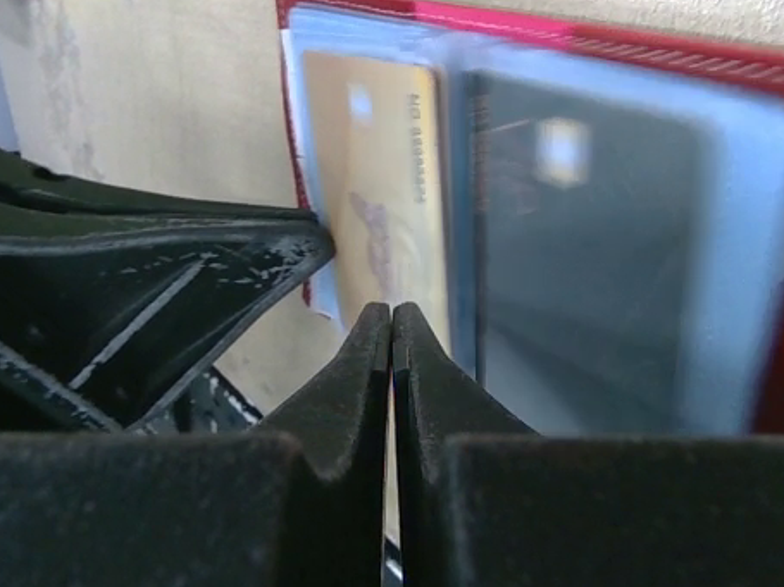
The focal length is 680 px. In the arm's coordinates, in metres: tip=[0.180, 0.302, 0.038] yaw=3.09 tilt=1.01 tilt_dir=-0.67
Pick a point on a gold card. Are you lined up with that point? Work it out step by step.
Gold card: at (373, 107)
Where the gripper would land if lowered straight down: (428, 303)
Error right in the picture ≈ -0.017 m
Error up in the picture ≈ 0.043 m
Picture right, in the arm's axes = (cos(yaw), sin(yaw)) = (cos(3.09), sin(3.09)) = (-0.999, 0.052)
Picture up, in the arm's axes = (-sin(yaw), cos(yaw)) = (-0.052, -0.999)
Move = error right · picture right + error up · picture up = -0.017 · (-0.999, 0.052) + 0.043 · (-0.052, -0.999) = (0.015, -0.044) m
Goal = tip + move = (0.180, 0.302) + (0.015, -0.044) = (0.195, 0.258) m
Length of the move = √(0.015² + (-0.044)²) = 0.046 m
Lined up (within 0.02 m)? 0.046 ≥ 0.02, so no
